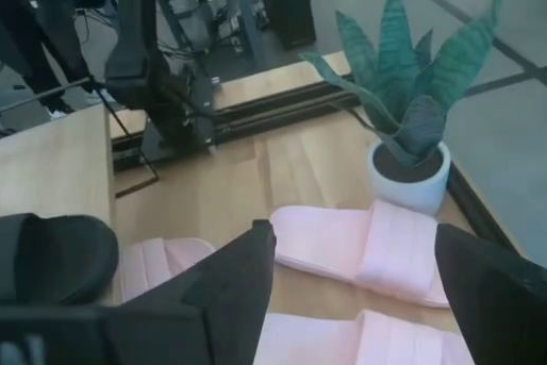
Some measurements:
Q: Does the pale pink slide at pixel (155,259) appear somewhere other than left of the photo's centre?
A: No
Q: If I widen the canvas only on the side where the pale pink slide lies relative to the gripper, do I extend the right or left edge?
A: Left
